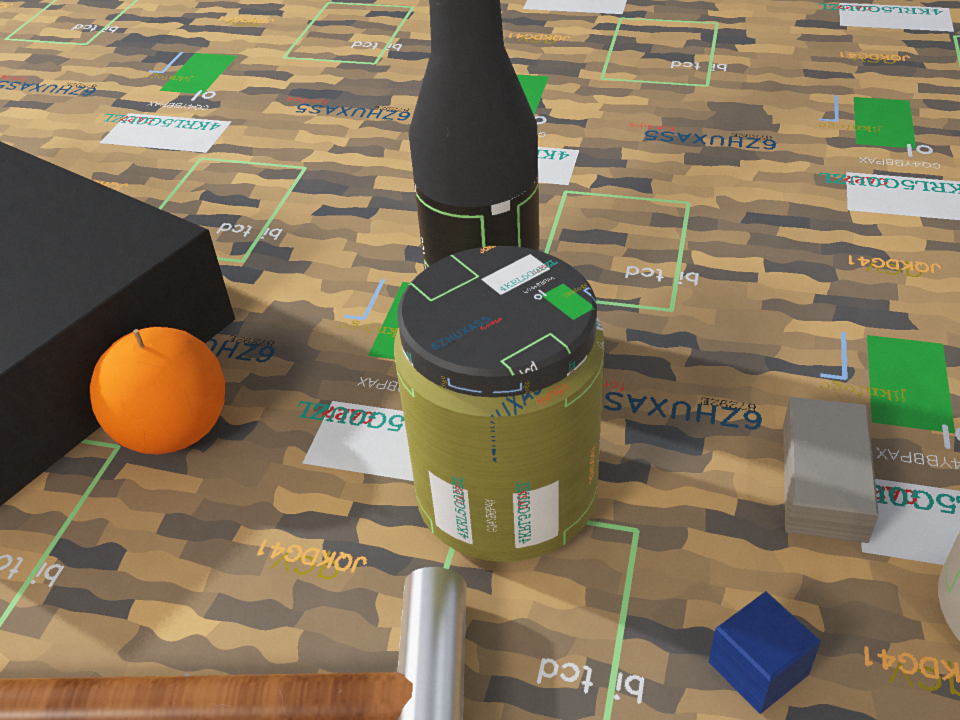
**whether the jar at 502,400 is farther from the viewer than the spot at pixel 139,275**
no

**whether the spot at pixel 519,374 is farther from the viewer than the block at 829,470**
no

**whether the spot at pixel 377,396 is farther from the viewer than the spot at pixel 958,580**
yes

